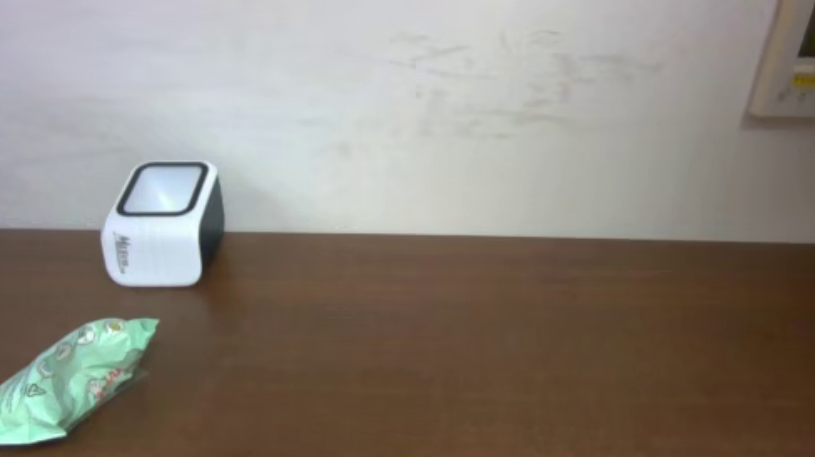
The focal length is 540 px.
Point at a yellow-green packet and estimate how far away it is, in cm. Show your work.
Pixel: (54, 392)
Opposite edges: (35, 361), (80, 419)
Apparent span = sqrt((80 - 35)**2 + (419 - 361)**2) = 73 px
Physical span ~ 4.7 cm
Depth = focal length * physical span / apparent span = 540 * 4.7 / 73 = 34.8 cm
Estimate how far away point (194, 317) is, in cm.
47.1
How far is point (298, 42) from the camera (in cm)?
53.9
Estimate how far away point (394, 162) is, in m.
0.598
